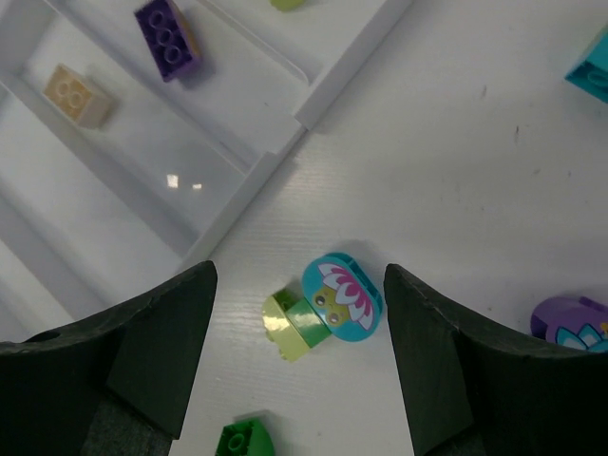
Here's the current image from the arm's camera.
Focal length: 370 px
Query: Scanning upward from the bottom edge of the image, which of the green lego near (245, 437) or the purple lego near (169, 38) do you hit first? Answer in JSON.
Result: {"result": "the green lego"}
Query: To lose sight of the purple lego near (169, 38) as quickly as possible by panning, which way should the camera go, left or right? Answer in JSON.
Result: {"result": "right"}
